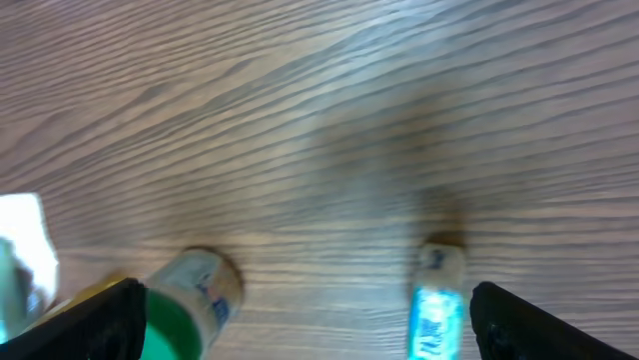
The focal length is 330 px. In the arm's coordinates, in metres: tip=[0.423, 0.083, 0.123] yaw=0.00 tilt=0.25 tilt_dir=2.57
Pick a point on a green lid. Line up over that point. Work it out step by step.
Green lid: at (172, 335)
Spot straight below the gripper: (358, 176)
Offset right in the picture ≈ -0.098 m
Offset up in the picture ≈ -0.083 m
Picture right, in the arm's axes = (cos(yaw), sin(yaw)) = (cos(0.00), sin(0.00)) = (1.000, 0.000)
Picture up, in the arm's axes = (-sin(yaw), cos(yaw)) = (0.000, 1.000)
Move = offset right × picture right + offset up × picture up = -0.098 × (1.000, 0.000) + (-0.083) × (0.000, 1.000) = (-0.098, -0.083) m
Goal = tip + move = (0.423, 0.083) + (-0.098, -0.083) = (0.325, 0.000) m
Distance to move = √((-0.098)² + (-0.083)²) = 0.128 m
Lined up already (within 0.02 m)? 0.128 ≥ 0.02, so no
